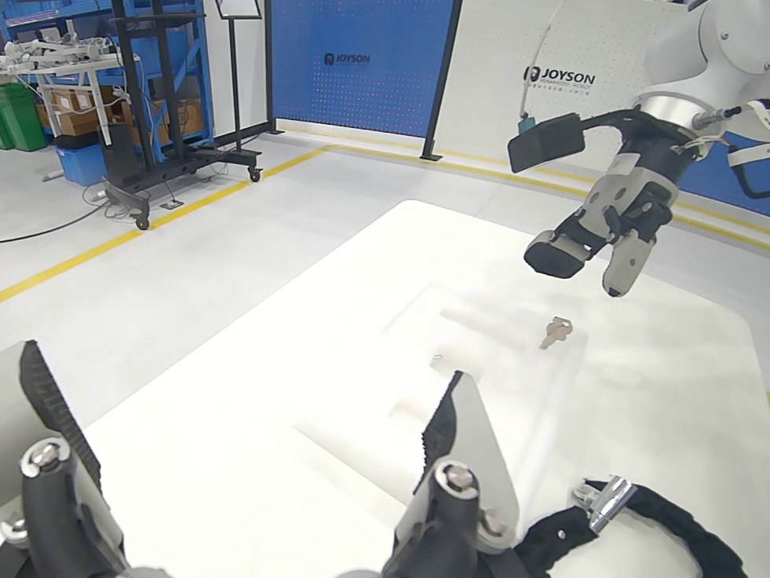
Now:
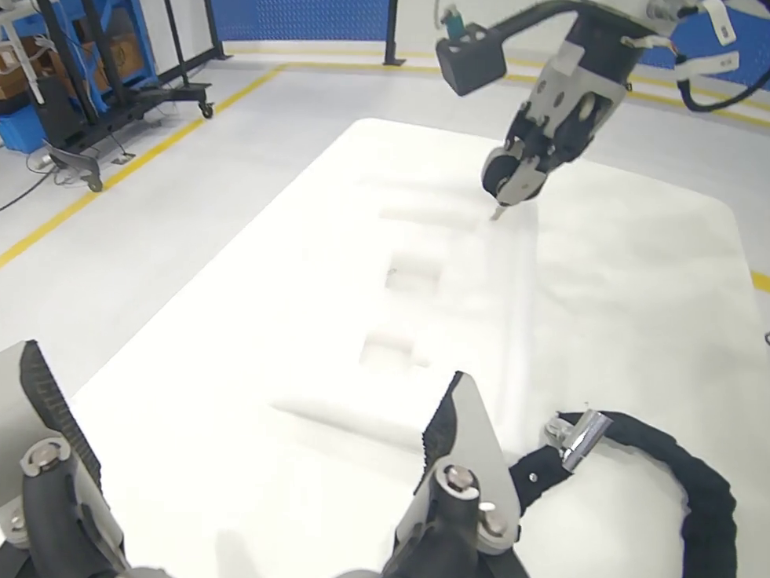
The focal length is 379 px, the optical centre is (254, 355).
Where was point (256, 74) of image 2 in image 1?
[302, 151]
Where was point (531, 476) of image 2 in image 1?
[560, 533]
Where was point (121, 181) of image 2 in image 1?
[166, 224]
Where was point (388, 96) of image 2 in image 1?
[422, 186]
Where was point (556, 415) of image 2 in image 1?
[584, 481]
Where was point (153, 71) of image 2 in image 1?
[211, 134]
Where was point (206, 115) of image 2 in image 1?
[254, 178]
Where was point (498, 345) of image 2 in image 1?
[533, 409]
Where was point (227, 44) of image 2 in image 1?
[280, 121]
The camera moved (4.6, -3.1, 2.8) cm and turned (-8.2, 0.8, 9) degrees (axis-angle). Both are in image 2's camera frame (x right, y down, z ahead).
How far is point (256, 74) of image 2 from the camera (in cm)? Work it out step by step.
Same point in image 1: (302, 151)
Lens distortion: too large to triangulate
Depth ~ 288.1 cm
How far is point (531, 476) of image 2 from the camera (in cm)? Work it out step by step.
Same point in image 1: (560, 533)
Lens distortion: too large to triangulate
Depth ~ 27.6 cm
